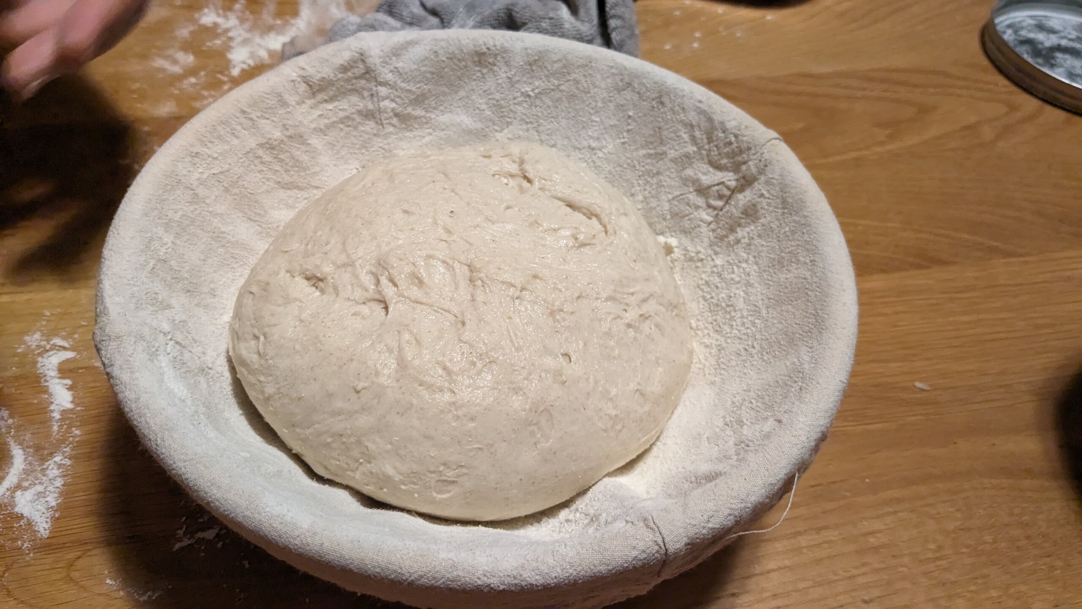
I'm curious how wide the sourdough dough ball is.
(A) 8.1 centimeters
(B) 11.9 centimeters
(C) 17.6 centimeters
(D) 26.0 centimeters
C
